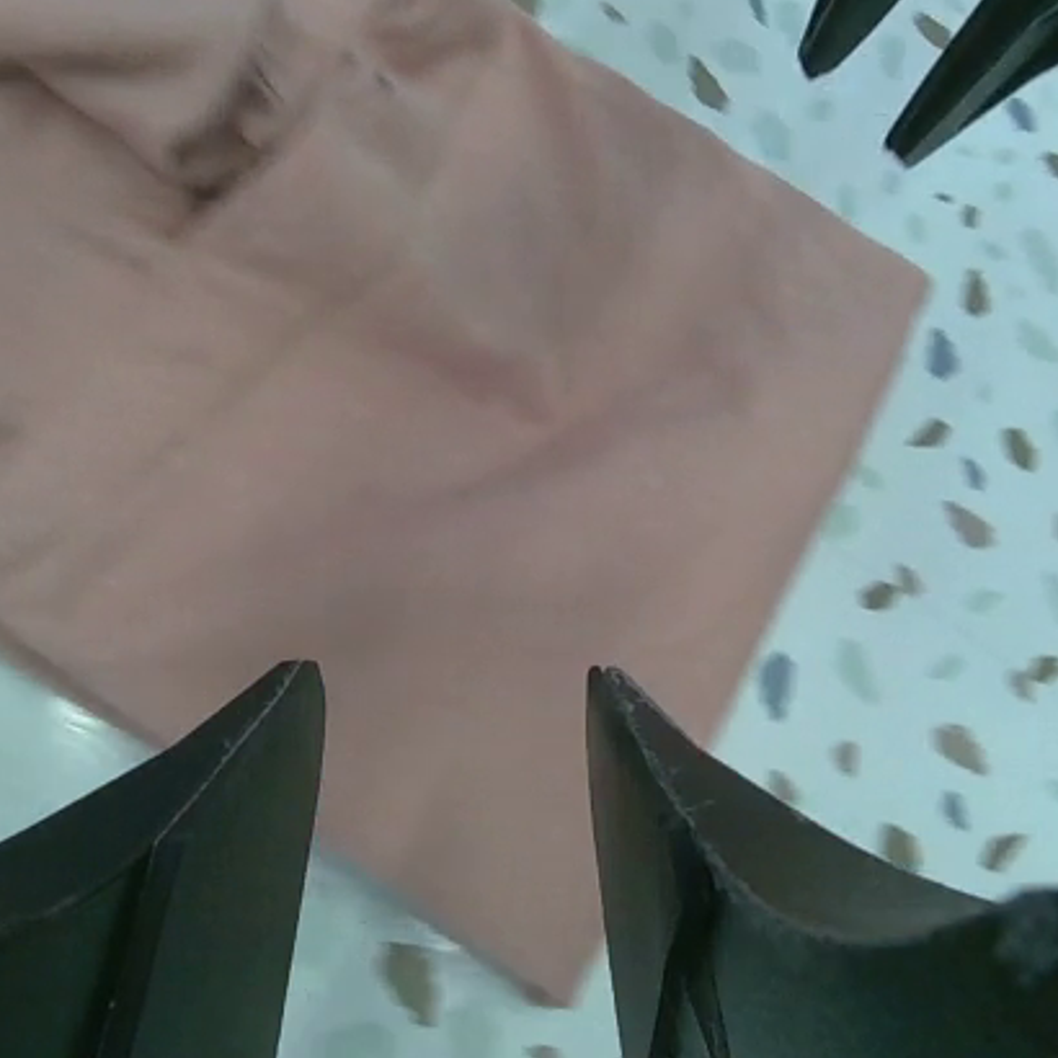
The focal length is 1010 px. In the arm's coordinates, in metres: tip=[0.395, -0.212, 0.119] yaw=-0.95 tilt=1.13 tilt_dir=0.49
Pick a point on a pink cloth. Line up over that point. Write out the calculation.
Pink cloth: at (171, 279)
Where the gripper would land: (348, 730)
Error right in the image ~ -0.051 m
Error up in the image ~ 0.113 m
Image right, in the arm's axes = (cos(yaw), sin(yaw)) = (cos(-0.95), sin(-0.95)) = (0.582, -0.813)
Image up, in the arm's axes = (-sin(yaw), cos(yaw)) = (0.813, 0.582)
Move = error right * image right + error up * image up = -0.051 * (0.582, -0.813) + 0.113 * (0.813, 0.582) = (0.062, 0.107) m
Target = tip + move = (0.395, -0.212) + (0.062, 0.107) = (0.457, -0.105) m
Distance to move = sqrt(0.062**2 + 0.107**2) = 0.124 m
Lined up already (within 0.02 m)? 0.124 >= 0.02, so no
